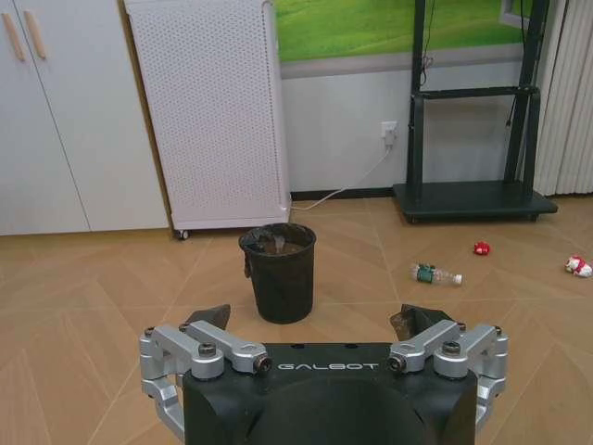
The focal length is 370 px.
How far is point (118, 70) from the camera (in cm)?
146.9
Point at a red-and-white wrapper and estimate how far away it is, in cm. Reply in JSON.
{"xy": [578, 266], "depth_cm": 129.3}
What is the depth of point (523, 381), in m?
0.914
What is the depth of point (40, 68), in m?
1.475
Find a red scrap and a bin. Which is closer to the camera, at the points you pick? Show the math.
Red scrap: at (482, 247), depth ≈ 147.6 cm
Bin: at (278, 273), depth ≈ 108.2 cm
Compare the depths: 108.2 < 147.6
Answer: bin
